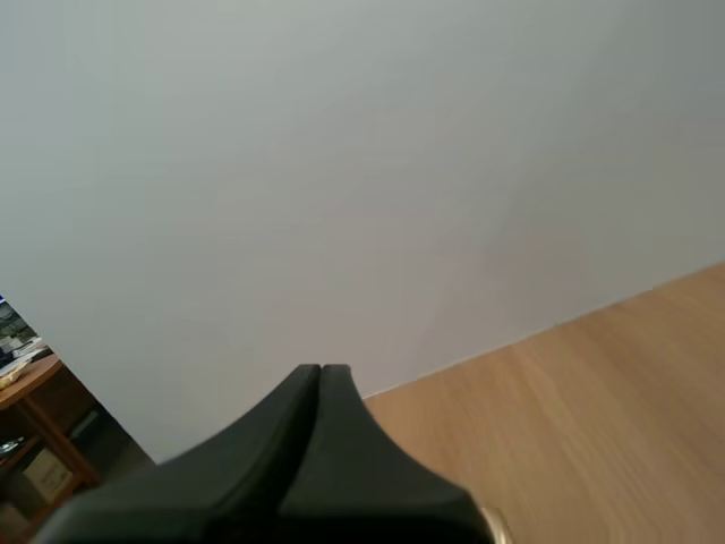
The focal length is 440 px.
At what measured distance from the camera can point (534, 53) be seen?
428 millimetres

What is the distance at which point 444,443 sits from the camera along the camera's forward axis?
0.46 meters

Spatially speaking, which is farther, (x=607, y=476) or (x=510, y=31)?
(x=510, y=31)

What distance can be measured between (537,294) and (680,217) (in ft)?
0.59

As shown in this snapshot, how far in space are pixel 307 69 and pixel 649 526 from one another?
473 millimetres

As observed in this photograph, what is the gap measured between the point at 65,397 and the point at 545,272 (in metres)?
2.38

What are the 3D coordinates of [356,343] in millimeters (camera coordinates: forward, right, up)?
(557, -18, -92)

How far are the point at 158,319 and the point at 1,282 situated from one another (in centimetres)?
17.8

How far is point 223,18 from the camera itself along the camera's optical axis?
411 mm

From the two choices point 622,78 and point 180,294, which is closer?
point 622,78

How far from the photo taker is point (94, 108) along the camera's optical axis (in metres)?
0.44

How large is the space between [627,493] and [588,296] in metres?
0.25

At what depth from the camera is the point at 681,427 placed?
0.36 meters

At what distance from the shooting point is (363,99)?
43.9cm

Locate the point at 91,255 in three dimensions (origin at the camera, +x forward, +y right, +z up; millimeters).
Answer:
(499, -319, 18)

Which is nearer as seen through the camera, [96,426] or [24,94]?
[24,94]

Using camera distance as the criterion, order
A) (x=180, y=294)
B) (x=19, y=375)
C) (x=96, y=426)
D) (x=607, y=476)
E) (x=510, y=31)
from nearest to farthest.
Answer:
(x=607, y=476), (x=510, y=31), (x=180, y=294), (x=19, y=375), (x=96, y=426)

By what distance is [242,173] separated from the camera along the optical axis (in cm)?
46.7

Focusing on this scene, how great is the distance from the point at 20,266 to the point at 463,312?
20.51 inches

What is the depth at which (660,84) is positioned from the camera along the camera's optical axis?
44.1 cm

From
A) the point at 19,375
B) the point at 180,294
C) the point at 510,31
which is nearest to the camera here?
the point at 510,31

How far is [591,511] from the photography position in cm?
33.3

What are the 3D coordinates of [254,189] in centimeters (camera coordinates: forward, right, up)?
(47.4, -12.5, 8.7)
